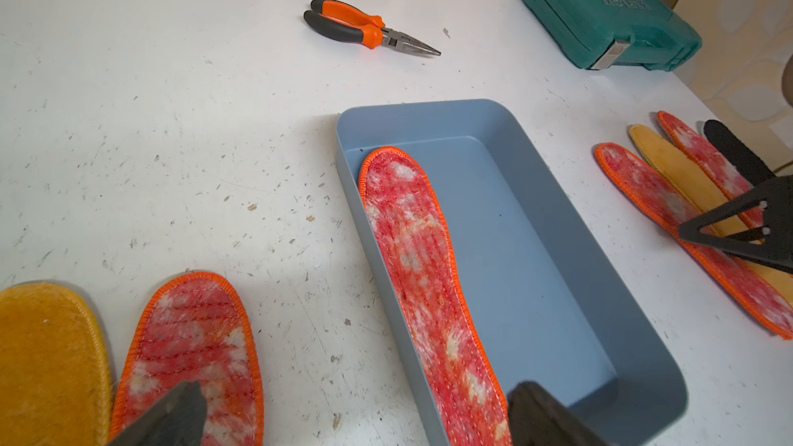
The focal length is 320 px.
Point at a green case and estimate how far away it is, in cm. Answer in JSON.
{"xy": [607, 16], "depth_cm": 46.2}
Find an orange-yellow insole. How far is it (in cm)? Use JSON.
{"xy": [11, 387], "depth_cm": 16.2}
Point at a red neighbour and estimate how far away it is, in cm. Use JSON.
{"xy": [194, 353], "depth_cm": 18.7}
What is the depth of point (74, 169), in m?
0.228
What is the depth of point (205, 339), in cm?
19.2
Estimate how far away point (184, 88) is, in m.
0.287
